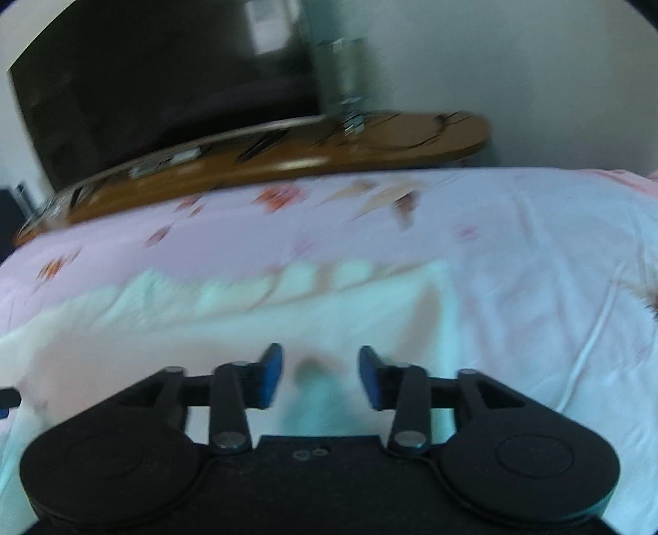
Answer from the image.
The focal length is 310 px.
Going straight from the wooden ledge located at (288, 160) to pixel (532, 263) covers 0.601 meters.
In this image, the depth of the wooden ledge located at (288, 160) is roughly 0.687 meters.
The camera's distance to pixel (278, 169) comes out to 0.667 meters.
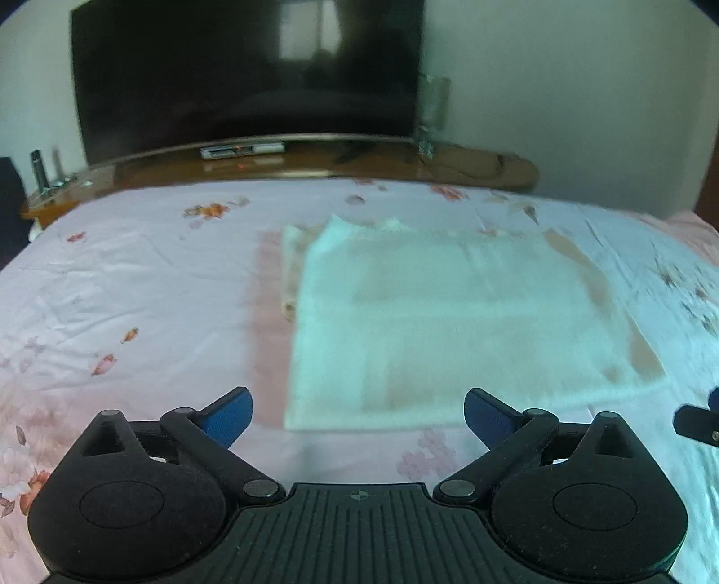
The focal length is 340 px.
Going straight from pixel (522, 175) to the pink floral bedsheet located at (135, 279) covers 1.103 meters.
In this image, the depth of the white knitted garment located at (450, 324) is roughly 0.298 meters.
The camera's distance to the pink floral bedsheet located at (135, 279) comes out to 0.328 meters.
